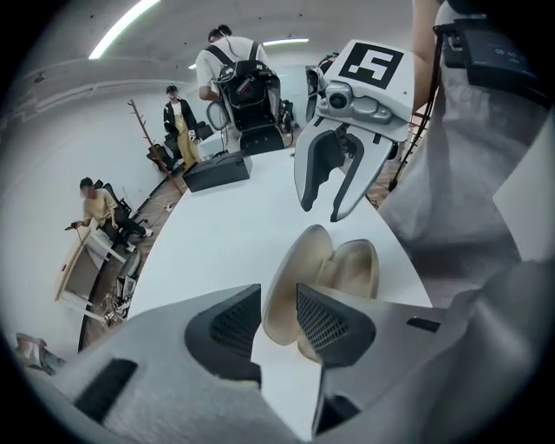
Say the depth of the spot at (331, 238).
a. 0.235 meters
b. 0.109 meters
a. 0.235 meters

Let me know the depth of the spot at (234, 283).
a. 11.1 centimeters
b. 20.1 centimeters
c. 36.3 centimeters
b. 20.1 centimeters

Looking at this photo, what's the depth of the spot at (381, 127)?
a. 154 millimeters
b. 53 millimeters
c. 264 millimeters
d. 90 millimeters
d. 90 millimeters

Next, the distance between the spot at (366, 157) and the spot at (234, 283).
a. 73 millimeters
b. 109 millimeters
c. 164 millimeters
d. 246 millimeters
d. 246 millimeters

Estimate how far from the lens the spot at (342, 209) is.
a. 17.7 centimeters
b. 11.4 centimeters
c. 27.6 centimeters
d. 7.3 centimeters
b. 11.4 centimeters

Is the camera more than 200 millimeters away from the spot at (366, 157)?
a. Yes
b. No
b. No

